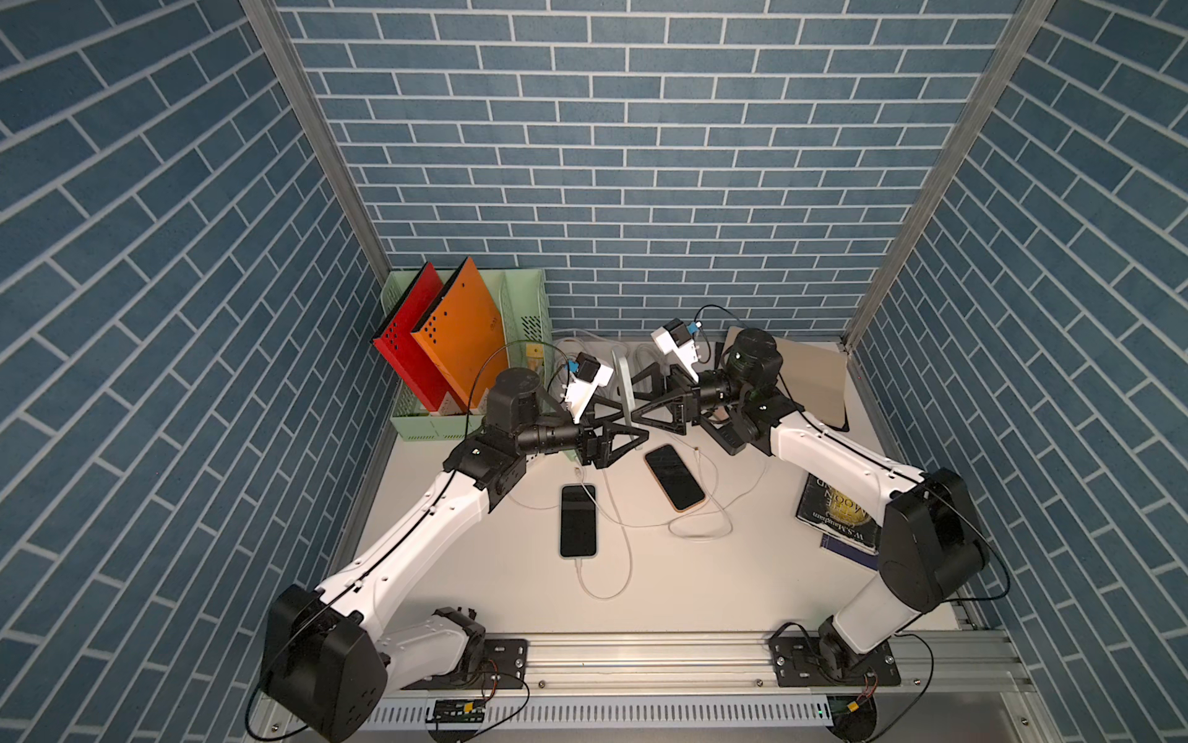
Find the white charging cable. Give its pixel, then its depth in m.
(722, 503), 0.938 m
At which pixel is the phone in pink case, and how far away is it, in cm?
(680, 486), 95.2 cm
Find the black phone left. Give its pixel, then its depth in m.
(578, 509), 0.916 m
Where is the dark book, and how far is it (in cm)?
(852, 527), 88.0 cm
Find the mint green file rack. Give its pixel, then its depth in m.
(398, 283), 1.003 m
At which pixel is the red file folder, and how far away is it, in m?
(395, 337), 0.842 m
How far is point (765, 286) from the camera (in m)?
1.141
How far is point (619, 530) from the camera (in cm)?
90.5
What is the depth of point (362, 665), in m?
0.399
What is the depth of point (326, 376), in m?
0.880
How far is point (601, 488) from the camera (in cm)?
95.8
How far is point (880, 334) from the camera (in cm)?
115.1
